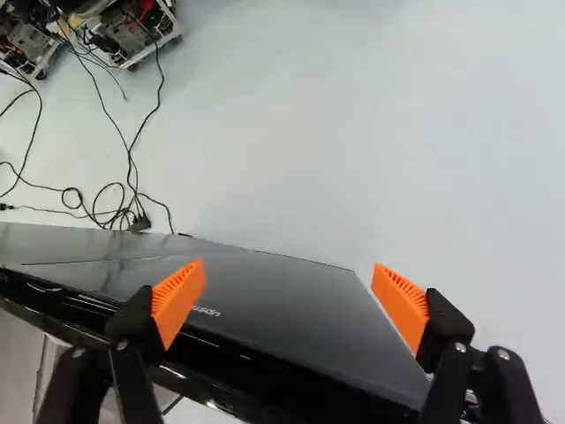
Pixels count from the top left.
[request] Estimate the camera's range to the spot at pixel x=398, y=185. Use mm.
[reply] 877 mm
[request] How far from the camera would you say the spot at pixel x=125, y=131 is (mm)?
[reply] 1236 mm
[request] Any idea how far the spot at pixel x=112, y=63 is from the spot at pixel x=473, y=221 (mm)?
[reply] 2042 mm
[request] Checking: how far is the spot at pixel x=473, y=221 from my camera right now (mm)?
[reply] 805 mm
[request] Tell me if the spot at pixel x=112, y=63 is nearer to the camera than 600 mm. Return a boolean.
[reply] false
